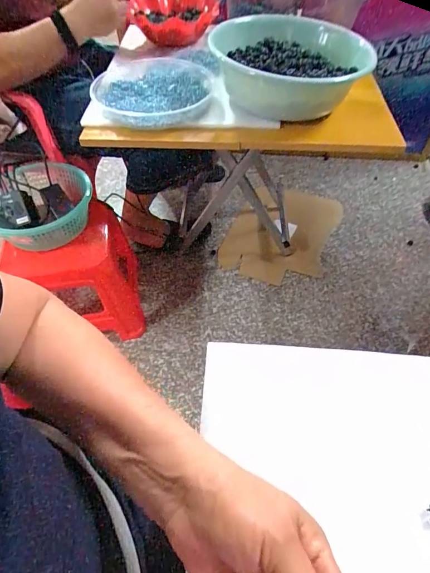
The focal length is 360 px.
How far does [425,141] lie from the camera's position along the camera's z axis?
57.83 inches

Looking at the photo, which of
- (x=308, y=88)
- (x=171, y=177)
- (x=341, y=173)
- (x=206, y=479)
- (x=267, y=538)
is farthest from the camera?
(x=341, y=173)

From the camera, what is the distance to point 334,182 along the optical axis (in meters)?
1.449

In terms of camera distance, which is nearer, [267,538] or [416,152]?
[267,538]

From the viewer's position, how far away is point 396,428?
0.321m

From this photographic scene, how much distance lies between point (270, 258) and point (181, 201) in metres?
0.454

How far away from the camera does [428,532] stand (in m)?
0.280

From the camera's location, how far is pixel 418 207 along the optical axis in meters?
1.334

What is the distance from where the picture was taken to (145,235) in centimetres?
116.5

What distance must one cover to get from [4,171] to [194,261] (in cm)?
57.7

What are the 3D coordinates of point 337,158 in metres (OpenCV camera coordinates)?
(0.546, -0.571, 1.582)

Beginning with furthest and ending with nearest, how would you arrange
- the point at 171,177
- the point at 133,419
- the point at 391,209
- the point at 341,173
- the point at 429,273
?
the point at 341,173
the point at 391,209
the point at 429,273
the point at 171,177
the point at 133,419

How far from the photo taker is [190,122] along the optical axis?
68.7cm

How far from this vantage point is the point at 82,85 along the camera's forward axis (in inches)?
34.86

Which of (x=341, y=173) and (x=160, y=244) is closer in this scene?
(x=160, y=244)

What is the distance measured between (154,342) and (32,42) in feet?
2.460

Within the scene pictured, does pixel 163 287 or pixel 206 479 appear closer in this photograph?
pixel 206 479

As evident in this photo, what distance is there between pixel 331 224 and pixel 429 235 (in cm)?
32.9

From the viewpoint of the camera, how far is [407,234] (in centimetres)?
122.8

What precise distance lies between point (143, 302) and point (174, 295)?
94 millimetres

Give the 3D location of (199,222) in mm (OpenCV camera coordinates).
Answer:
(-47, -197, 1100)

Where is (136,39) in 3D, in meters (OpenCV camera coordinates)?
(-0.230, -0.727, 1.044)

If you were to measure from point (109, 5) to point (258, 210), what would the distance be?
0.753 metres
